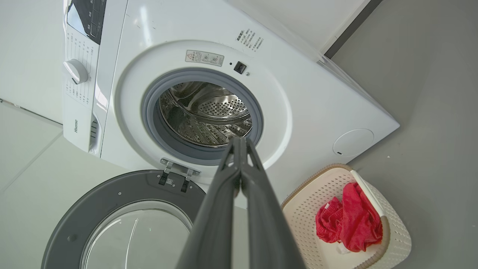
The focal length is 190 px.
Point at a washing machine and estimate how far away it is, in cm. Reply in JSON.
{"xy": [186, 79], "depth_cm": 44.3}
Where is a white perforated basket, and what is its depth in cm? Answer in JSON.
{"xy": [384, 255], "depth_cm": 32.6}
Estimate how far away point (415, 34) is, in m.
0.588
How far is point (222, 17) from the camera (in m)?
0.343
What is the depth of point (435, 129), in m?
0.446
